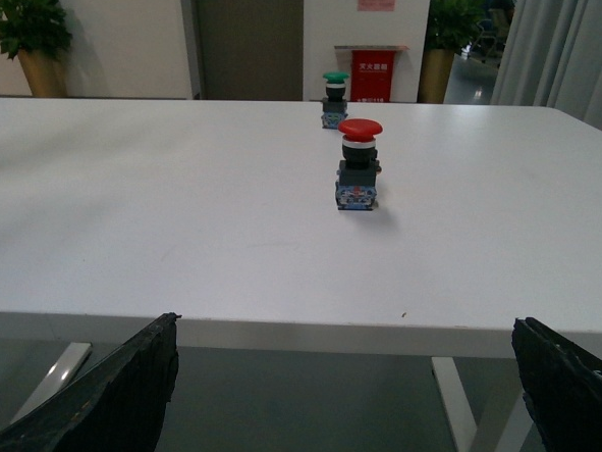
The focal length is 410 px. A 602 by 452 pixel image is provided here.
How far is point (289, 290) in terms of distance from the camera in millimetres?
278

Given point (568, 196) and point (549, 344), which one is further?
point (568, 196)

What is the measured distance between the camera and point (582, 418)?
0.07 m

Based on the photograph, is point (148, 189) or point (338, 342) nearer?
point (338, 342)

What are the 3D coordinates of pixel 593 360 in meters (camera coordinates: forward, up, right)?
(0.078, -0.027, 0.058)

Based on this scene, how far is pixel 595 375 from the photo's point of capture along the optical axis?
0.07 m

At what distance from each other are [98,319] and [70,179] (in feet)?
0.83

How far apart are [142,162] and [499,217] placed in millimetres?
401

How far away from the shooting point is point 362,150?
0.35 m

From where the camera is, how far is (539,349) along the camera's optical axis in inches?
3.42

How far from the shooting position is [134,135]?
0.58 meters

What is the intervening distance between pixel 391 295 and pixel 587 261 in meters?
0.17

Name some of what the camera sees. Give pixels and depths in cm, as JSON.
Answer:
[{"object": "red-capped switch", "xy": [359, 165], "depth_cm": 35.4}, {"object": "green-capped switch", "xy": [335, 98], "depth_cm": 60.0}]

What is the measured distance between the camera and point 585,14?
1220 millimetres

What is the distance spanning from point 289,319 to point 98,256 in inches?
6.60

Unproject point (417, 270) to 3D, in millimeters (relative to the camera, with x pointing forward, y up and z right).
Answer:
(300, -33, 86)

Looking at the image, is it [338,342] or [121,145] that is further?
[121,145]

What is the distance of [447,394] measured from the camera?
980mm
